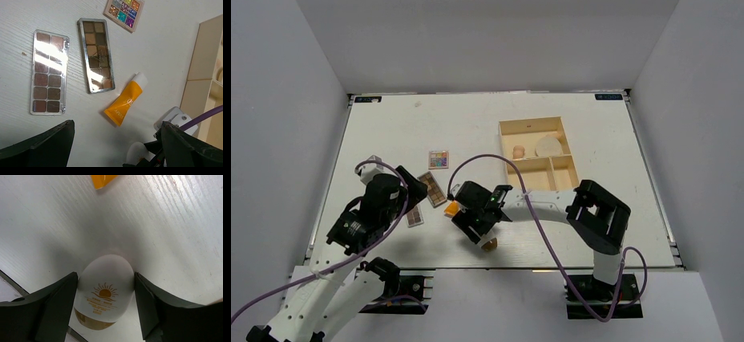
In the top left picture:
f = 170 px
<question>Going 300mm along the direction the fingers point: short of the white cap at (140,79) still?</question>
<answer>No.</answer>
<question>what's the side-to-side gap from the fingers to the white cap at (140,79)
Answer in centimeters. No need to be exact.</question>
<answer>4cm to the right.</answer>
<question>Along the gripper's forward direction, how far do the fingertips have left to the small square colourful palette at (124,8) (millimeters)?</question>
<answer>275mm.</answer>
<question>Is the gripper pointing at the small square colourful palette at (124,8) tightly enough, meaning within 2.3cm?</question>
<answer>Yes.</answer>
